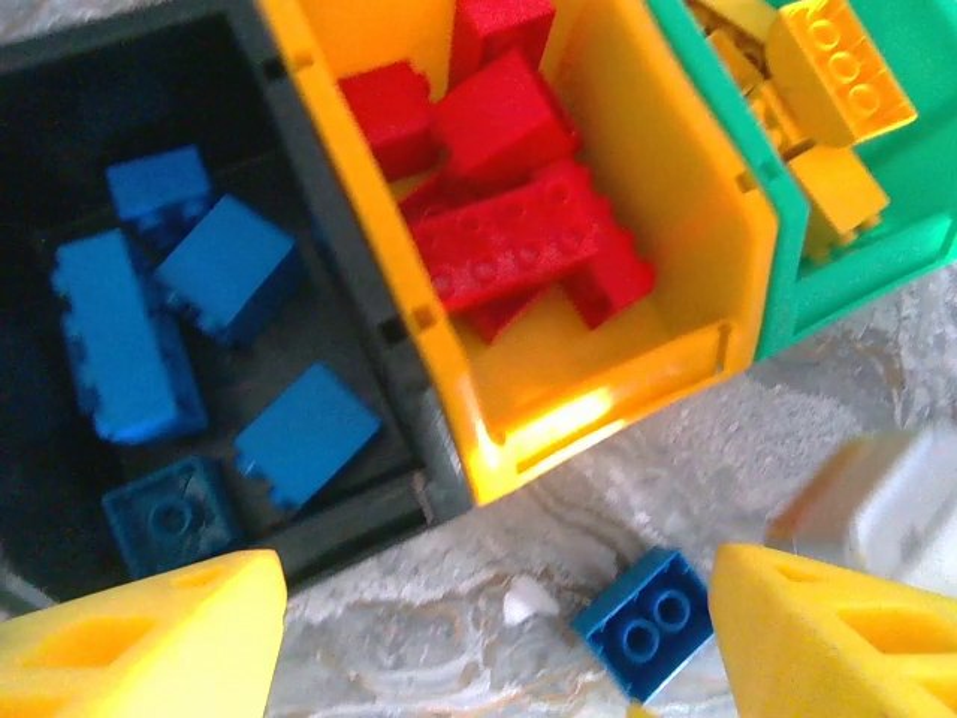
<question>What is the fingertip distance to the blue brick seen at [646, 627]?
A) 14.5 centimeters
B) 9.2 centimeters</question>
<answer>A</answer>
<question>Estimate the camera's range to the yellow bin seen at [703, 310].
A) 11.6 centimeters
B) 5.9 centimeters
C) 22.5 centimeters
D) 3.0 centimeters</question>
<answer>C</answer>
<question>Exercise: find the lateral displacement from the fingertips to the yellow bin seen at [703, 310].
A) 8.1 centimeters to the left
B) 8.1 centimeters to the right</question>
<answer>B</answer>
